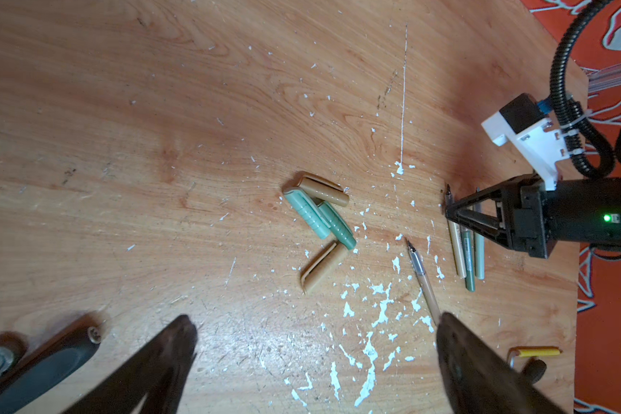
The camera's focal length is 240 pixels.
how much do we shift the wrist sideways to center the fingers on the pen caps at (320, 220)
0.012 m right
From the camera, how far is the pen caps at (320, 220)?
About 0.237 m
